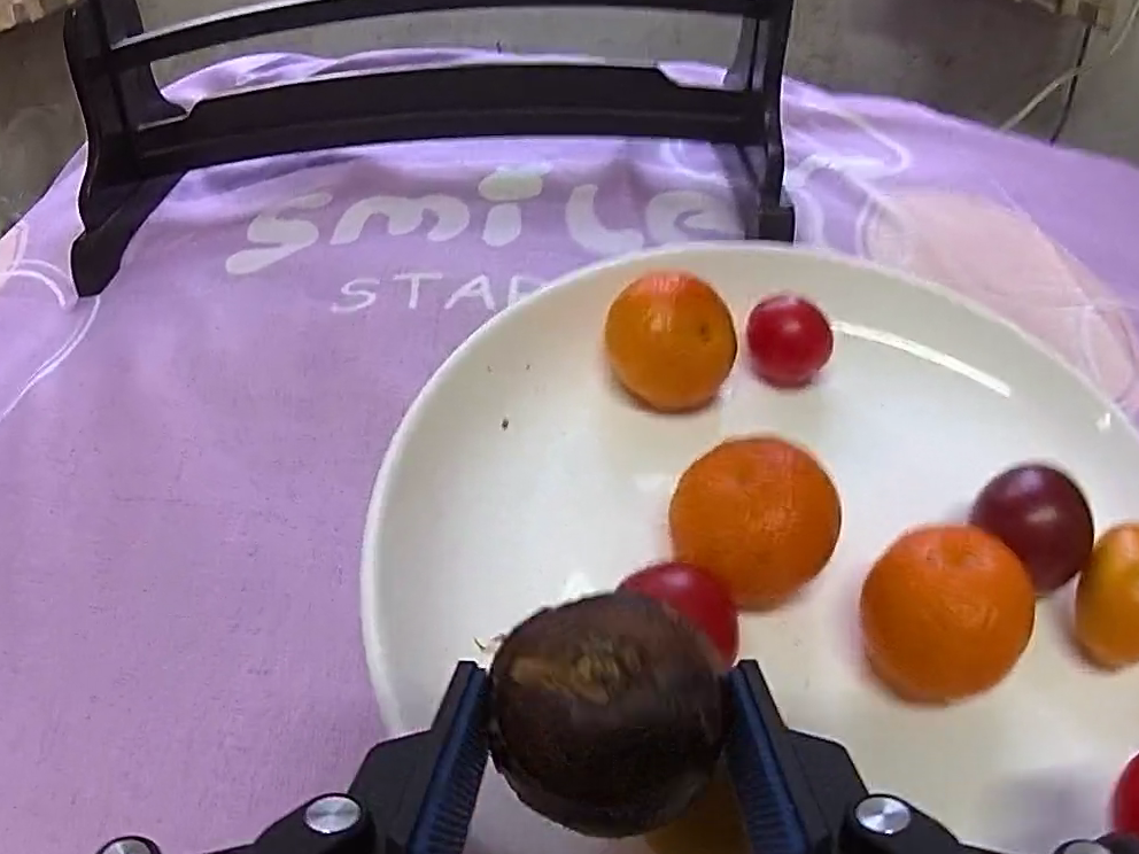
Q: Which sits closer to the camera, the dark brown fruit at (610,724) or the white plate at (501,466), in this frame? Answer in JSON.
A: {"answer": "dark brown fruit"}
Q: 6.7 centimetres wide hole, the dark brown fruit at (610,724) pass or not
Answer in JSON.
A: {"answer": true}
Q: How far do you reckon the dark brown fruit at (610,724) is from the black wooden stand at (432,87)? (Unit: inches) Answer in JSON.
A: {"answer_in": 13}
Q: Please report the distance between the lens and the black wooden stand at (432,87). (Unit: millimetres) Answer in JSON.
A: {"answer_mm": 297}
